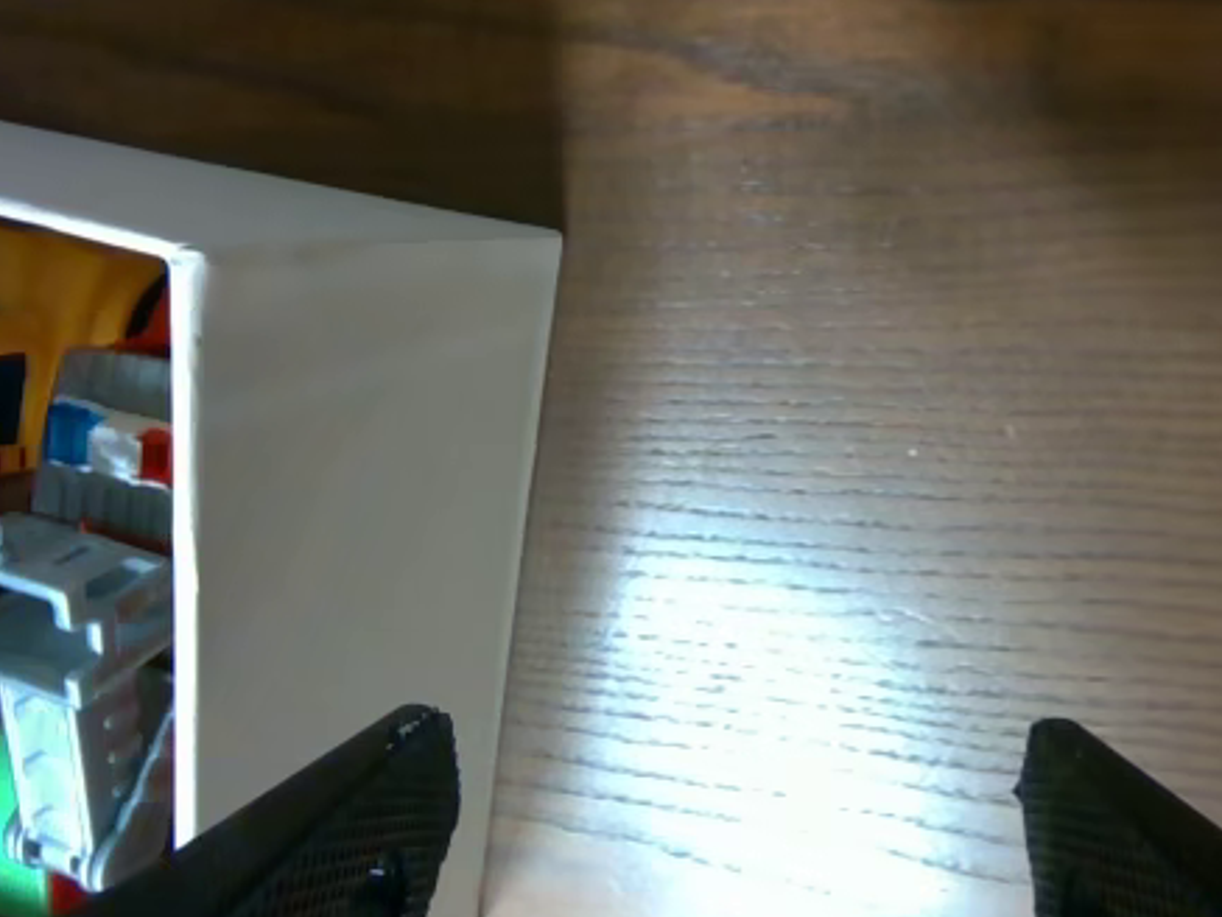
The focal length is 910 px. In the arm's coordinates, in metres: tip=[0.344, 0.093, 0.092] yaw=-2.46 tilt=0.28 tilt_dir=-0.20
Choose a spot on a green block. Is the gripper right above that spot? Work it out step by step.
Green block: at (4, 890)
Where the gripper would land: (822, 513)
Error right in the image ≈ -0.169 m
Error up in the image ≈ -0.079 m
Image right, in the arm's axes = (cos(yaw), sin(yaw)) = (cos(-2.46), sin(-2.46)) = (-0.777, -0.630)
Image up, in the arm's axes = (-sin(yaw), cos(yaw)) = (0.630, -0.777)
Move = error right * image right + error up * image up = -0.169 * (-0.777, -0.630) + (-0.079) * (0.630, -0.777) = (0.082, 0.168) m
New position = tip + move = (0.344, 0.093) + (0.082, 0.168) = (0.426, 0.261) m
Length of the move = sqrt(0.082^2 + 0.168^2) = 0.187 m
Lined up (within 0.02 m)? 0.187 >= 0.02, so no
